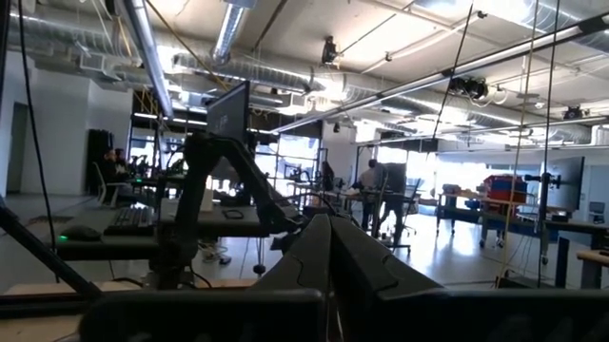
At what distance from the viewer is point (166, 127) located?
206.74 inches

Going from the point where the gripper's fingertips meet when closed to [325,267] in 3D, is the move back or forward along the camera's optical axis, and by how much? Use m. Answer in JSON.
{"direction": "back", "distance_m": 0.041}

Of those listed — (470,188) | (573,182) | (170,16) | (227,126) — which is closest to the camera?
(227,126)

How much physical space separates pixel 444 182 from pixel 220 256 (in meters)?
3.985

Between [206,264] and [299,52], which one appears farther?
[299,52]

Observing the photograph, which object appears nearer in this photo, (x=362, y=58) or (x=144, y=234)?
(x=144, y=234)

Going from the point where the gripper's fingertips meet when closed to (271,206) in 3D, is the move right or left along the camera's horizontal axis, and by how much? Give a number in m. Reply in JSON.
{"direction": "left", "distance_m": 0.071}

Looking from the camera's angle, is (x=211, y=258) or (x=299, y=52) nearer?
(x=211, y=258)

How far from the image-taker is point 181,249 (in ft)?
2.347

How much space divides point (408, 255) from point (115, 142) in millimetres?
5263

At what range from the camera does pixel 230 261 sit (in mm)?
3500

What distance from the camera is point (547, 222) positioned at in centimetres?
243.2

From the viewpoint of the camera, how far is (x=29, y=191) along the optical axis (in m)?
5.420

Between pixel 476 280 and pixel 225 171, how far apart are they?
12.342 feet

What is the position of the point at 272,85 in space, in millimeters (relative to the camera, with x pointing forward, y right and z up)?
(4759, -453, 1344)

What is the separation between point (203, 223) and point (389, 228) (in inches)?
169.58

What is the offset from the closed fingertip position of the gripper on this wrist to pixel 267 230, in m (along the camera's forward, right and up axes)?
(0.505, -0.078, -0.097)

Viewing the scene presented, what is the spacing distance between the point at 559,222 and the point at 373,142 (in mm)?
3393

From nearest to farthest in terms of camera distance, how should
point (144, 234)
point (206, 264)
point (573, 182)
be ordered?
point (144, 234)
point (573, 182)
point (206, 264)

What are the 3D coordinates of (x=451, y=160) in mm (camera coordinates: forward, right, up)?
(5401, 2637, 224)

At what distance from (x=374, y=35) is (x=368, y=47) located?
11.13 inches

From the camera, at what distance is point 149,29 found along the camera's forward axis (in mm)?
2796

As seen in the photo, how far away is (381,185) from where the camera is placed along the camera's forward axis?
4685mm

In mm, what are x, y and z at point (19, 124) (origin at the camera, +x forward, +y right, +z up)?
(5385, -4992, 847)

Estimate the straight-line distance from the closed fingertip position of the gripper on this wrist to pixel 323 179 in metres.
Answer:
5.391

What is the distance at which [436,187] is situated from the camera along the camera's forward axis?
539.7cm

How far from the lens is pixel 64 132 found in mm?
5257
